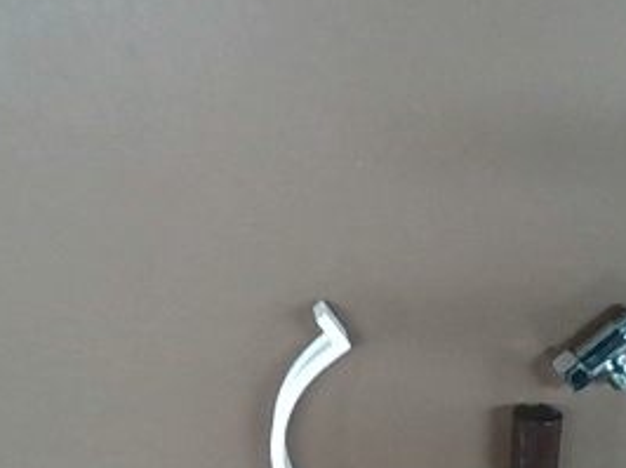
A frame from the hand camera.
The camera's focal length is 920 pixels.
Work out how far the spot at pixel (368, 283) is from the camera's viewpoint. 53.3 centimeters, roughly.
What distance separates the spot at pixel (300, 38) from the camera? 50.6 centimeters or so.
Is the spot at pixel (554, 393) nearer than 90 centimeters to the camera or not? Return a boolean. True
What's the depth to the spot at pixel (363, 205)? 52.4 centimeters.
